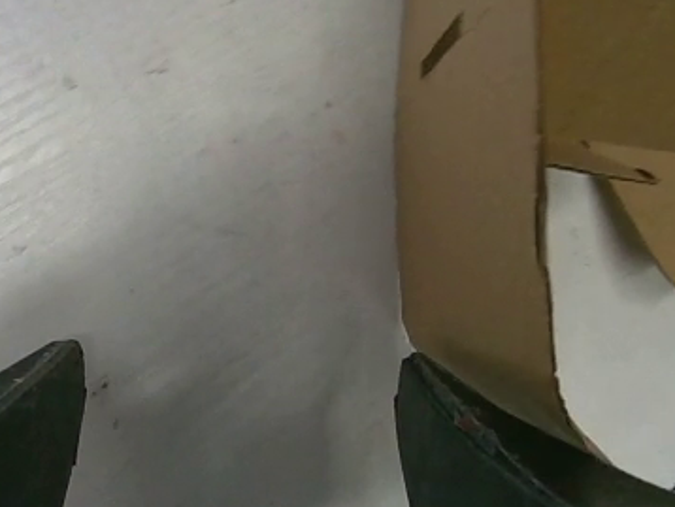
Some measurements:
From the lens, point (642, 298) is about 0.21 m away.
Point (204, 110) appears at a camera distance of 0.16 m.
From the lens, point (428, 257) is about 0.15 m away.
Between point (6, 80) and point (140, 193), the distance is 0.04 m.
